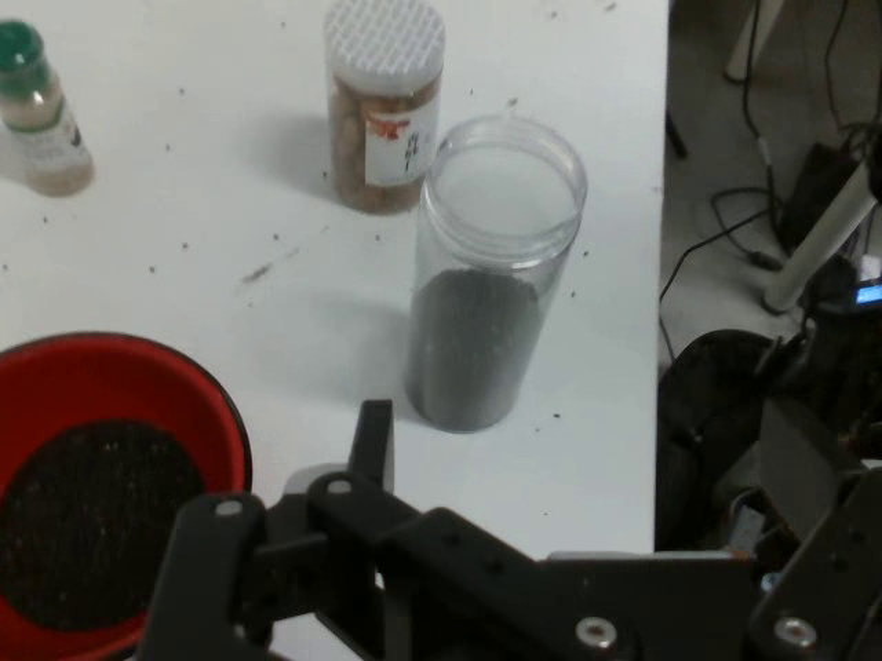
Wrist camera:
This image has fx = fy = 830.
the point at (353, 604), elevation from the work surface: 27.4 cm
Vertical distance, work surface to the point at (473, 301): 13.3 cm
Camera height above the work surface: 41.6 cm
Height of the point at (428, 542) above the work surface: 30.3 cm
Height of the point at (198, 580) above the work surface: 30.1 cm
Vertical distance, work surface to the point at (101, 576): 1.7 cm
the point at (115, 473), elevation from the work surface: 1.9 cm
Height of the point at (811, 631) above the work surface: 32.0 cm
